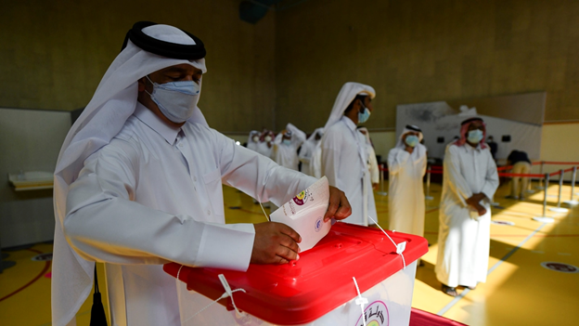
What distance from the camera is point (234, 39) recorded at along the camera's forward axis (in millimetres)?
15211

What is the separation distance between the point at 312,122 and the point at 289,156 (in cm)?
731

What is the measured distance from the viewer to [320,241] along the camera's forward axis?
3.19 ft

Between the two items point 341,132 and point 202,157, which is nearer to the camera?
point 202,157

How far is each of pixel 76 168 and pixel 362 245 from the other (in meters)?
0.90

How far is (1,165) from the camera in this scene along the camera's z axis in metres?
4.35

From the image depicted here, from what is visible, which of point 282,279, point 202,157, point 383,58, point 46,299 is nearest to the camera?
point 282,279

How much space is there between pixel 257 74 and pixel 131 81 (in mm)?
15804

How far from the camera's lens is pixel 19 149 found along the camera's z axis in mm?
4508

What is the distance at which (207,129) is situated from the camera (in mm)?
1415

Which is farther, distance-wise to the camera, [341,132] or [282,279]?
[341,132]

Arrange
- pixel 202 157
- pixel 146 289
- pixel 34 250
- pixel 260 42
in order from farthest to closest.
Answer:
pixel 260 42
pixel 34 250
pixel 202 157
pixel 146 289

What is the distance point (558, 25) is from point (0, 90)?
52.5 feet

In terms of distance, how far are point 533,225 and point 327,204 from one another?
604 centimetres

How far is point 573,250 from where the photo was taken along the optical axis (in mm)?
4199

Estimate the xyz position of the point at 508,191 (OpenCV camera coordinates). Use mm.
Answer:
(6031, 791, 8789)

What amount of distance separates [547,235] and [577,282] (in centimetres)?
185

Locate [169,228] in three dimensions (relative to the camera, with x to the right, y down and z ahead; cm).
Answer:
(-27, 15, 73)

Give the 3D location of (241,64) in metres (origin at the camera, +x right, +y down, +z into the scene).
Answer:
(-2.32, -4.77, 15.51)

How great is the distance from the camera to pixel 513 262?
3812mm

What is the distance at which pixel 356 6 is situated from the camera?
13516mm

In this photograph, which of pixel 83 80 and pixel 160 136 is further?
pixel 83 80

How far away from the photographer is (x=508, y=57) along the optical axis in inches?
389
